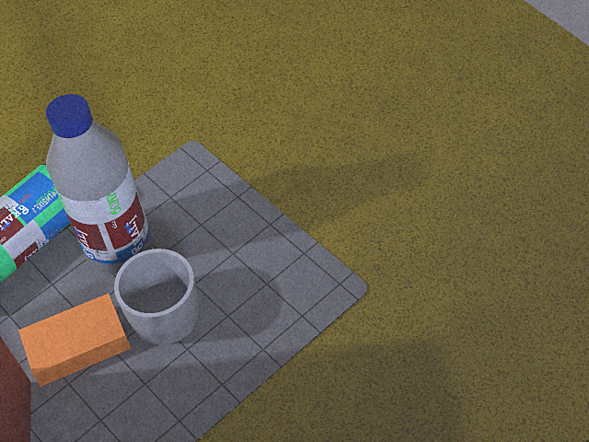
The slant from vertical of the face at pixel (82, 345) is 90 degrees.
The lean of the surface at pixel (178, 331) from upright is 5 degrees.
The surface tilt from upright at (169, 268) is 3 degrees.
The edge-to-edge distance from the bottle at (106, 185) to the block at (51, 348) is 0.032 meters.
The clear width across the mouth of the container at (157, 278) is 0.054 meters.
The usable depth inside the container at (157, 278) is 0.042 meters.
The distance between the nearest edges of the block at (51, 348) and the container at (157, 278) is 0.005 meters.
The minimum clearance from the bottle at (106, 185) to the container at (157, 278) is 0.024 meters.
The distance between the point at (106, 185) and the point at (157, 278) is 0.101 meters.
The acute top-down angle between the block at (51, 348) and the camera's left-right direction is 25 degrees.
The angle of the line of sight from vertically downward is 36 degrees.
